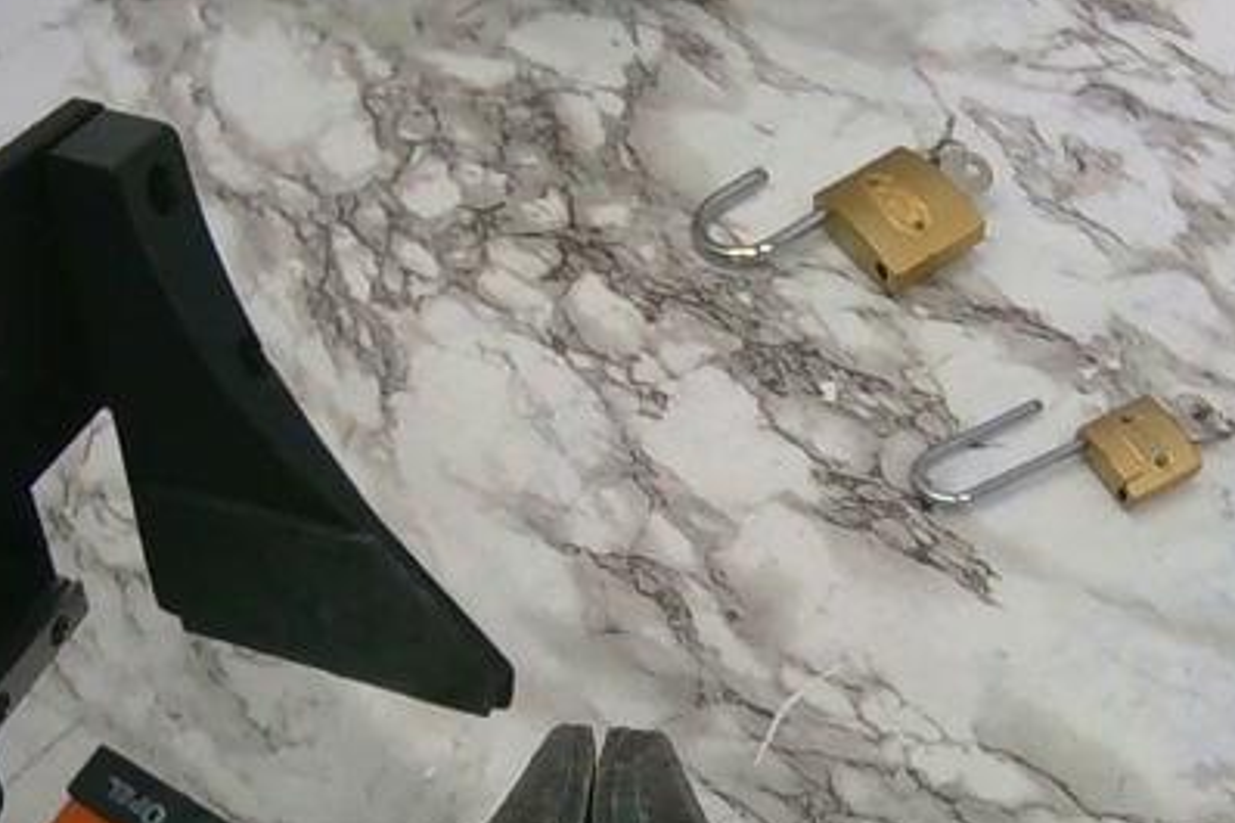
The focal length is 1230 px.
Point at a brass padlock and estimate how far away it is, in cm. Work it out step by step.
Pixel: (898, 212)
Opposite edges: (698, 248), (978, 210)
Span in the image = sqrt((978 - 698)^2 + (248 - 210)^2) = 283 px
Actual span ≈ 9.8 cm
Distance = focal length * actual span / span in the image = 1230 * 9.8 / 283 = 42.6 cm
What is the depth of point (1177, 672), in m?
0.35
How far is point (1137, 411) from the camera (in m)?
0.38
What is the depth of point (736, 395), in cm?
40.6
